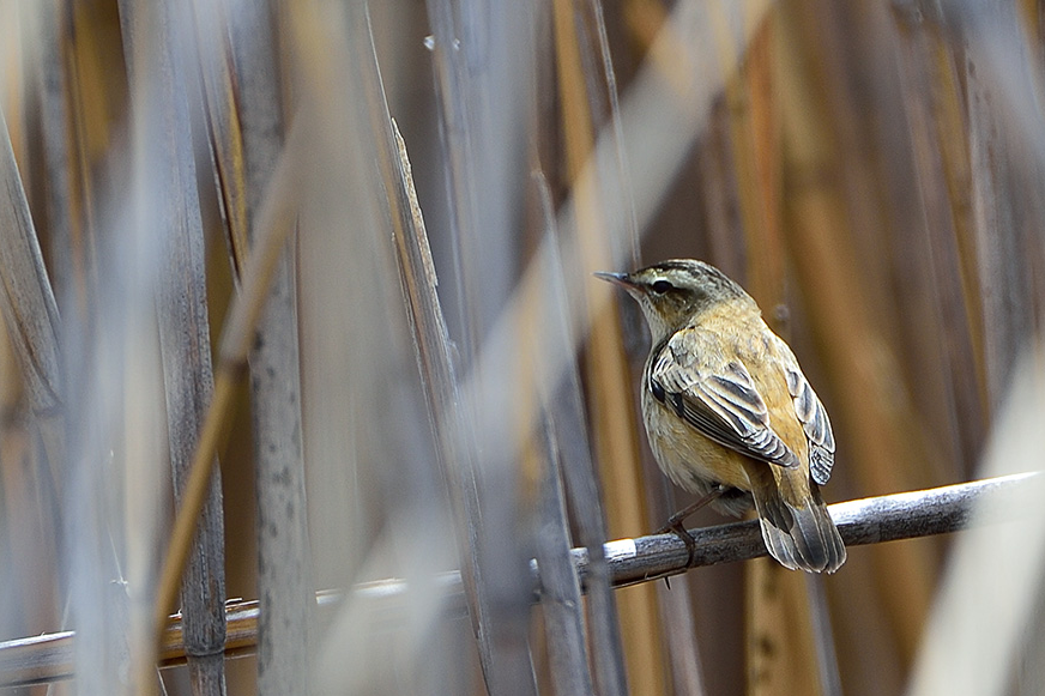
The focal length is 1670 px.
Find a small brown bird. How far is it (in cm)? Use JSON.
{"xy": [734, 409], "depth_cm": 46.8}
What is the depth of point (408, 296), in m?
0.314
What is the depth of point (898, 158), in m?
0.532
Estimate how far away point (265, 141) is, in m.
0.316
